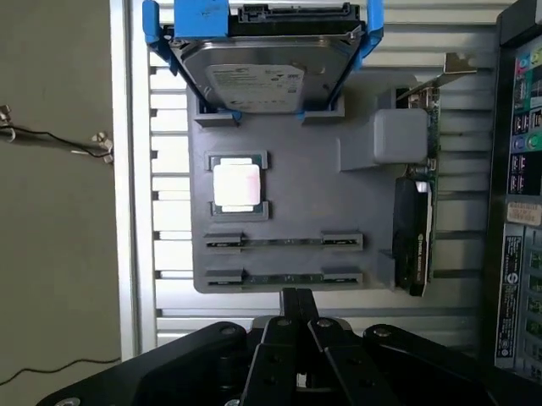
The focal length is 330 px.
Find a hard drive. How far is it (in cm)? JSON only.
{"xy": [262, 80], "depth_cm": 21.8}
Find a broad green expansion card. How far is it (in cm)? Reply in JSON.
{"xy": [415, 237], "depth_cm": 25.0}
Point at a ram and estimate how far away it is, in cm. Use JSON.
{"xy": [284, 242], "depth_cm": 31.8}
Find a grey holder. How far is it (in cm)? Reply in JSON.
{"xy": [313, 203], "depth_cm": 31.9}
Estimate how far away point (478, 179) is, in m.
0.33
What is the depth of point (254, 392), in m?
0.07
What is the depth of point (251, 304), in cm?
33.4
